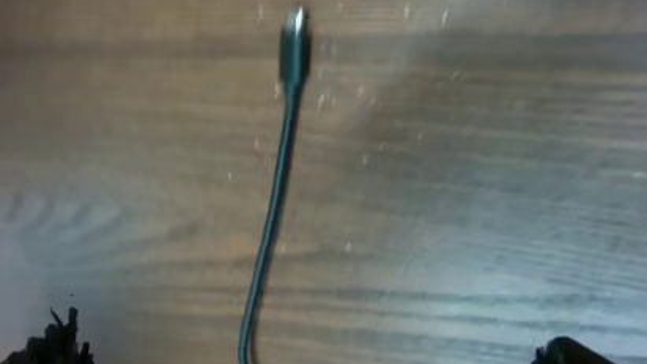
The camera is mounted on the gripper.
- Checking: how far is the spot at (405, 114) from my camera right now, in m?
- 0.187 m
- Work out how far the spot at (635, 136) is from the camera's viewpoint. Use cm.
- 15.7 cm
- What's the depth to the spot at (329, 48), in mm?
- 191 mm
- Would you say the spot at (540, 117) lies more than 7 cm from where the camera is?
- yes
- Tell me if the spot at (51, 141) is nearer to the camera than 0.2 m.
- no
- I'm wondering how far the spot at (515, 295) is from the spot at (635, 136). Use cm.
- 7.2 cm
